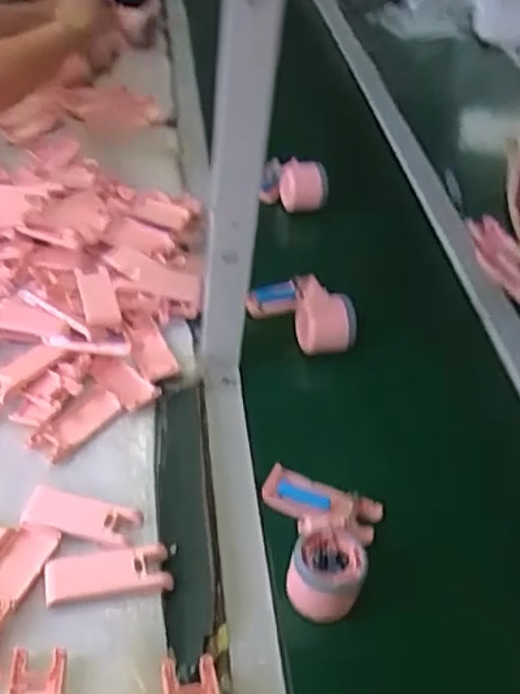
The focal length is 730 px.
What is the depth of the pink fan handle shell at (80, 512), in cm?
64.4
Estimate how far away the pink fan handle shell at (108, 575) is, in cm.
60.3
